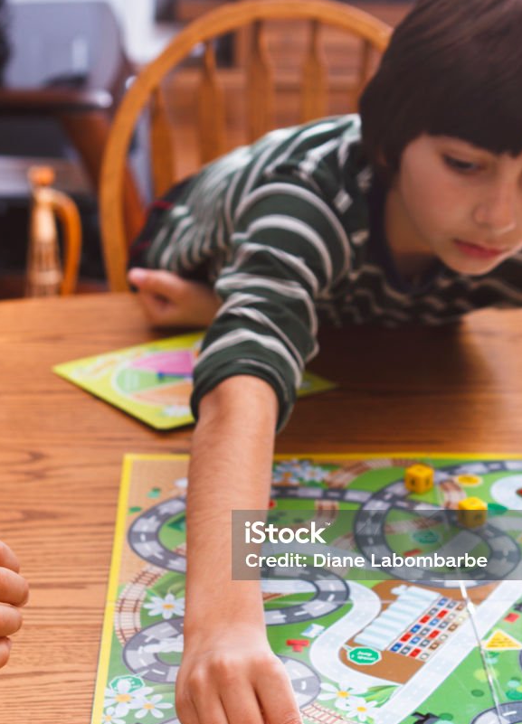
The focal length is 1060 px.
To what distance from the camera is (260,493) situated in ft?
2.20

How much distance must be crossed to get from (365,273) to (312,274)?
13 cm

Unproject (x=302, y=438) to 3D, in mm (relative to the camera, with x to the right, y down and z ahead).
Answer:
(32, 59, 813)

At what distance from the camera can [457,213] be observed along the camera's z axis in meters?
0.84

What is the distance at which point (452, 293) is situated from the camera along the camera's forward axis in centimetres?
101

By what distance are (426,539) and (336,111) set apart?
311cm

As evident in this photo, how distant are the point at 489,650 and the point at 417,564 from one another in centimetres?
9

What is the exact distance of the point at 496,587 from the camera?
0.64 metres

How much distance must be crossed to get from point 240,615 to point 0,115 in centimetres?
159

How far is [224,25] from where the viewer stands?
125cm

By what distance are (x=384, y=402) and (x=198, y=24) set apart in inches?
23.0

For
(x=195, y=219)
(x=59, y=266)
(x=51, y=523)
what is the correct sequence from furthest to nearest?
(x=59, y=266)
(x=195, y=219)
(x=51, y=523)

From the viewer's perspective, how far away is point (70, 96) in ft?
6.36

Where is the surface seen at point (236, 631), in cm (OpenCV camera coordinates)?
(-1, 14, 56)

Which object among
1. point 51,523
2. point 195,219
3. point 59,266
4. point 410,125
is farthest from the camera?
point 59,266

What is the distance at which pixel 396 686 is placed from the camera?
1.83ft

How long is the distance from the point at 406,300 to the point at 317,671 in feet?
1.66

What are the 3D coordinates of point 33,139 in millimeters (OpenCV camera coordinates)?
(-521, -510, 2445)

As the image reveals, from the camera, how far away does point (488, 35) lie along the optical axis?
84 centimetres

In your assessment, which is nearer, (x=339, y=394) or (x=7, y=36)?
(x=339, y=394)

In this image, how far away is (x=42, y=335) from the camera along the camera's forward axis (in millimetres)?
971

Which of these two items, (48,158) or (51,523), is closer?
(51,523)

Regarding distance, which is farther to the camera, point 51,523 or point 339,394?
point 339,394
